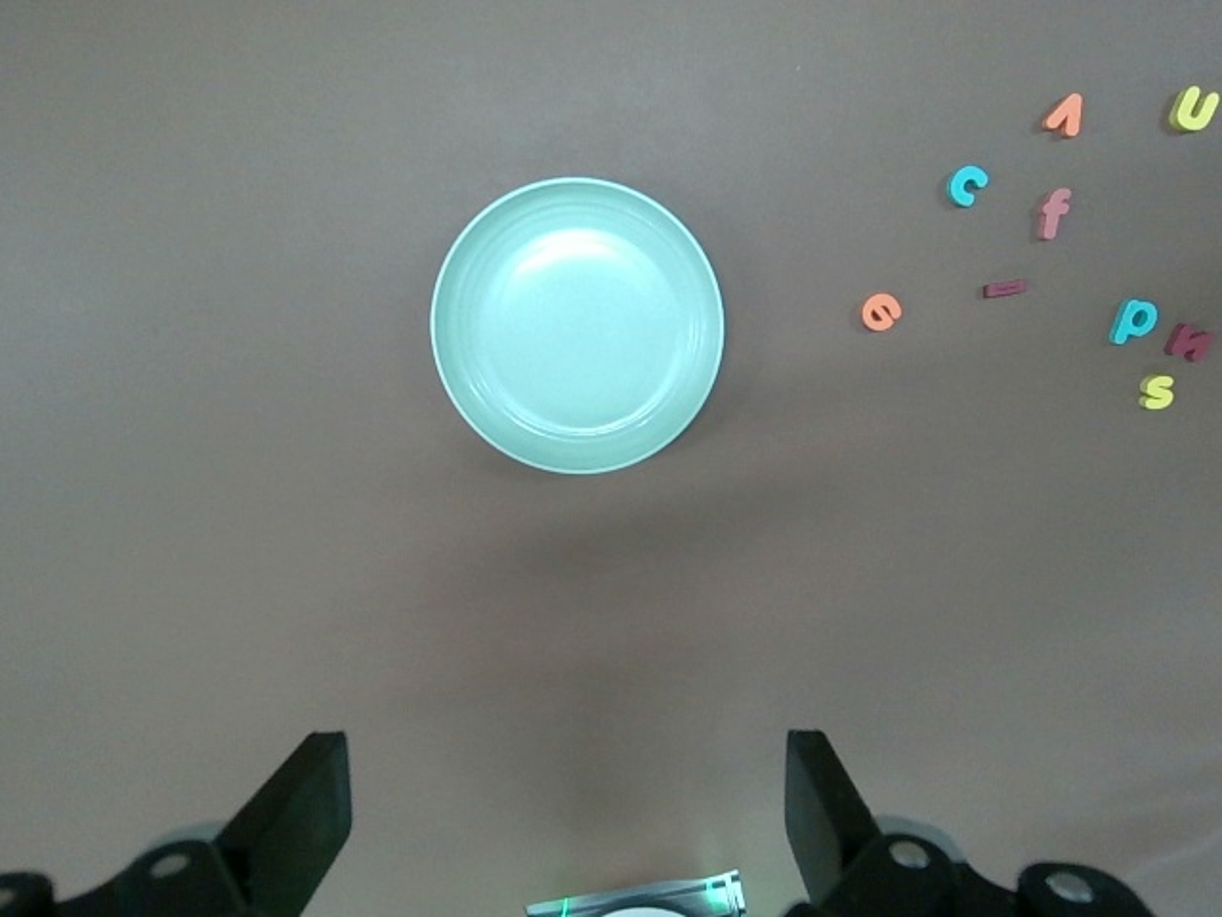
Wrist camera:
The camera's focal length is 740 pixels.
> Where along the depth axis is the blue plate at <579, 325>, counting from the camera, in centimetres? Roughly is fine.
51
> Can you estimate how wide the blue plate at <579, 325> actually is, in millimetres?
196
